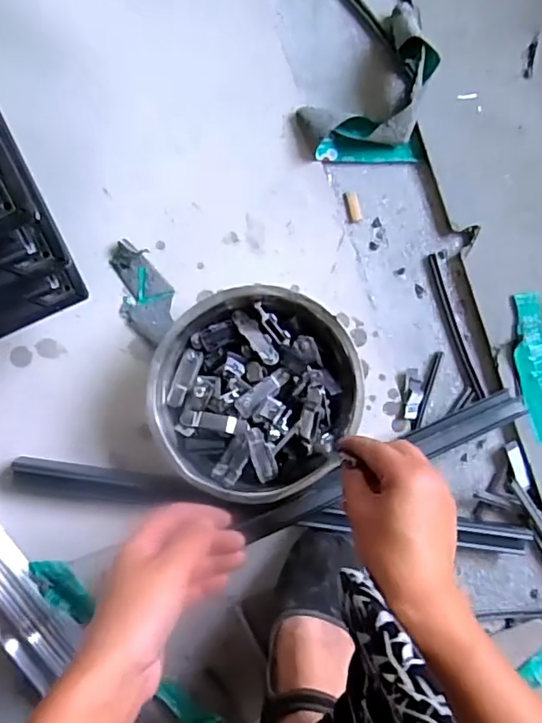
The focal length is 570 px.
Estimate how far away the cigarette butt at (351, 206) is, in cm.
55.0
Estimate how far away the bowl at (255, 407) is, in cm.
50.6
